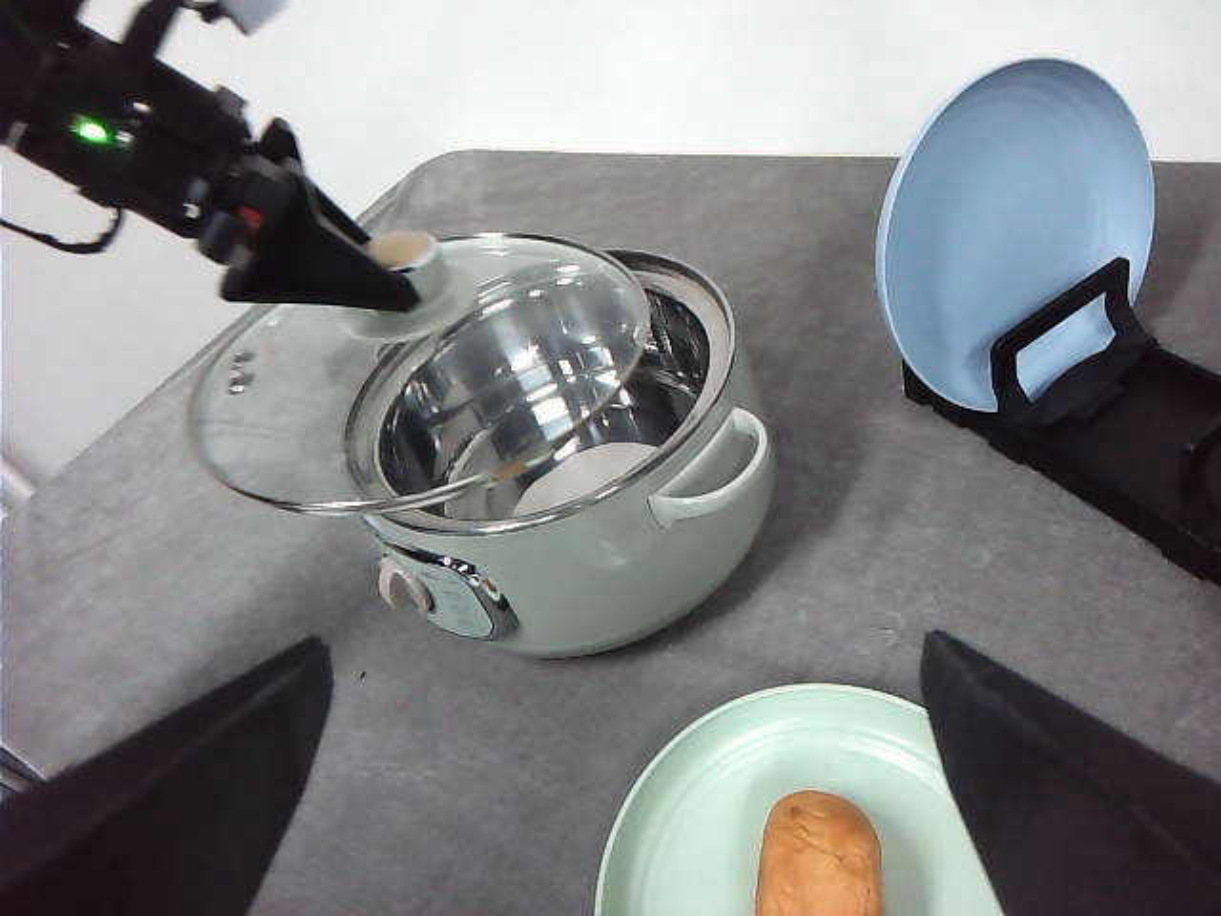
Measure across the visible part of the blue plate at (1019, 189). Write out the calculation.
Actual span ≈ 19.4 cm
Edges: (887, 321), (1138, 125)
Apparent span = √((1138 - 887)² + (321 - 125)²) = 318 px
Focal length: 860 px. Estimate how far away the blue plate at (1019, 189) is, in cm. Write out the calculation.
Distance = focal length · actual span / apparent span = 860 · 19.4 / 318 = 52.5 cm
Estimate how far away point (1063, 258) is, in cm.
53.5
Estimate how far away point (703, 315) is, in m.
0.498
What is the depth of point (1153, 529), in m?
0.457
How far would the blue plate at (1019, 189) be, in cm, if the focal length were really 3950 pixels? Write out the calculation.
Distance = focal length · actual span / apparent span = 3950 · 19.4 / 318 = 241.0 cm
